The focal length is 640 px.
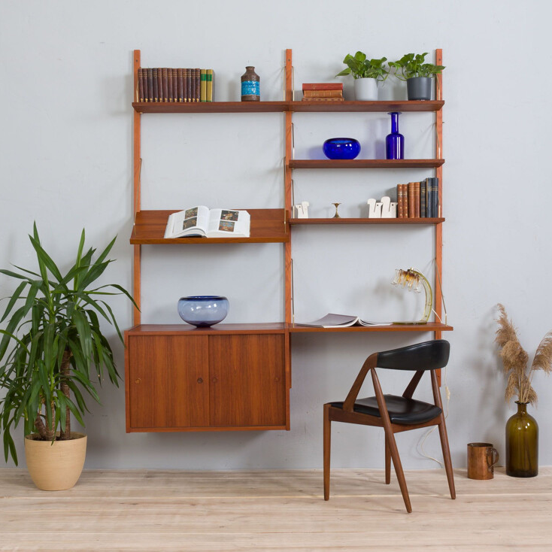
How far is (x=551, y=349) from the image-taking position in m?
3.46

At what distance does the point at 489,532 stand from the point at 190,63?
113 inches

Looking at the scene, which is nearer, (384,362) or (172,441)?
(384,362)

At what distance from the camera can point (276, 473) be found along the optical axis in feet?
11.7

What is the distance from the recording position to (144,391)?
3.31 metres

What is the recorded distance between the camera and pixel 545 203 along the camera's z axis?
12.1 feet

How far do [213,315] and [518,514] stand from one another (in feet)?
5.77

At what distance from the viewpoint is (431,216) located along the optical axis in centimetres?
351

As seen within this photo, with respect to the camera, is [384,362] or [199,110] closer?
[384,362]

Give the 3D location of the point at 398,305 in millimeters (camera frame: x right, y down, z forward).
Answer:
(707, 171, 3682)

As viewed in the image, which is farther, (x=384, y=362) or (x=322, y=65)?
(x=322, y=65)

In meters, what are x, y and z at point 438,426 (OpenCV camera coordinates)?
(0.78, 0.72, 3.08)

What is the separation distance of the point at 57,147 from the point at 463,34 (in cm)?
242

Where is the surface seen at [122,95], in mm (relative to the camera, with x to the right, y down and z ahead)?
(-880, -1040, 3693)

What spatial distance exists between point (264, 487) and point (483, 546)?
118 centimetres

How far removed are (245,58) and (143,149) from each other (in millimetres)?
785

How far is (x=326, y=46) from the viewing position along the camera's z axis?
3670 mm

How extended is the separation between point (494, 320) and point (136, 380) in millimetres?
2041

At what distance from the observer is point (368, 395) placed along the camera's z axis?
367 cm

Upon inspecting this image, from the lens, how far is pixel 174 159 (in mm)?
3696

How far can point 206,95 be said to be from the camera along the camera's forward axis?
3.55 meters
